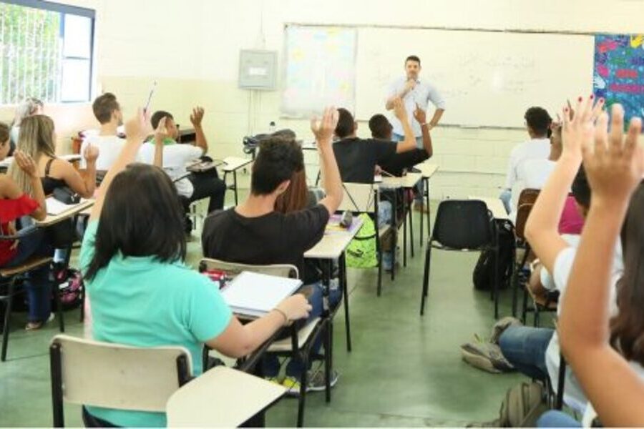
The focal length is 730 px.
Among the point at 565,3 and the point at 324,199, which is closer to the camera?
the point at 324,199

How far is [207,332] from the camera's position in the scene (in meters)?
1.91

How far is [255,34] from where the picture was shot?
8.88 metres

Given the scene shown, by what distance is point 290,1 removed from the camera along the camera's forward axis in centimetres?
873

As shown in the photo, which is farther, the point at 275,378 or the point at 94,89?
the point at 94,89

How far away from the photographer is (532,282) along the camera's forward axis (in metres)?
3.24

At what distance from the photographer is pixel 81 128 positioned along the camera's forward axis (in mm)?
7445

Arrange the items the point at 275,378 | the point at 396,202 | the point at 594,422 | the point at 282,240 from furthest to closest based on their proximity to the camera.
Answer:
the point at 396,202 → the point at 275,378 → the point at 282,240 → the point at 594,422

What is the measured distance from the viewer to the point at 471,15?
27.7ft

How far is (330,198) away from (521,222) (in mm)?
1550

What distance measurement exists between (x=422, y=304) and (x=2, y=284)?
249 cm

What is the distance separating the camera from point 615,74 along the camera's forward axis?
325 inches

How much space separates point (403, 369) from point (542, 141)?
2.25 metres

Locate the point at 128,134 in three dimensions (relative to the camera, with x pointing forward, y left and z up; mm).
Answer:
(2820, 744, 307)

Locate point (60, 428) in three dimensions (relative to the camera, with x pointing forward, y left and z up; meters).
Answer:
(2.01, 0.72, -0.59)

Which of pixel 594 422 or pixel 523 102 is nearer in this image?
pixel 594 422

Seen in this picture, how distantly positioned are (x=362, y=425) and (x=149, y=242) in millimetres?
1545

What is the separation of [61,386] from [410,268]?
406 centimetres

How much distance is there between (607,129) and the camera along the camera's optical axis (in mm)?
1104

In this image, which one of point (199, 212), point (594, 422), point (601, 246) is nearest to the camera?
point (601, 246)

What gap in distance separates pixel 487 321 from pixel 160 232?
3067 millimetres

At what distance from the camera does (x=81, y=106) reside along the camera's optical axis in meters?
7.47

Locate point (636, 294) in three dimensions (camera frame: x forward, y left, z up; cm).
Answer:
(126, -54, -14)
